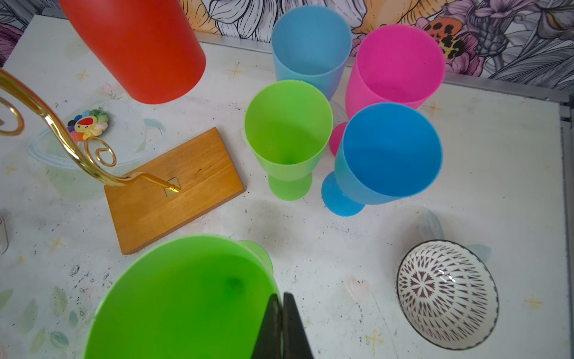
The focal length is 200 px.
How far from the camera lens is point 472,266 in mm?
251

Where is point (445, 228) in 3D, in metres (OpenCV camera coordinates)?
(0.255, 0.055, 0.311)

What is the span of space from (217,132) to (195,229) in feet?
0.523

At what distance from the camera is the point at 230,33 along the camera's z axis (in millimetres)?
439

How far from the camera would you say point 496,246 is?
300mm

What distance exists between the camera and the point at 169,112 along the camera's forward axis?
0.390 m

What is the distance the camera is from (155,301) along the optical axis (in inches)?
4.01

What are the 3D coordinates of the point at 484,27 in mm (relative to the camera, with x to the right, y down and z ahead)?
(317, -238, 315)

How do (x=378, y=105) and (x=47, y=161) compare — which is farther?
(x=47, y=161)

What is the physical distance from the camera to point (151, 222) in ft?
1.059

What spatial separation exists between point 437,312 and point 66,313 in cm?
55.7

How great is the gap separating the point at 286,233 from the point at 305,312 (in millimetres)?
111

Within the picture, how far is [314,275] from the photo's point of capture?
1.011 feet

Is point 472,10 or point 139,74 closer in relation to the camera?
point 139,74

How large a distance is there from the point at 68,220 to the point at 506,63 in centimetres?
81.6

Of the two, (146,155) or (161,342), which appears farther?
(146,155)

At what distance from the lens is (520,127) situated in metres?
0.339
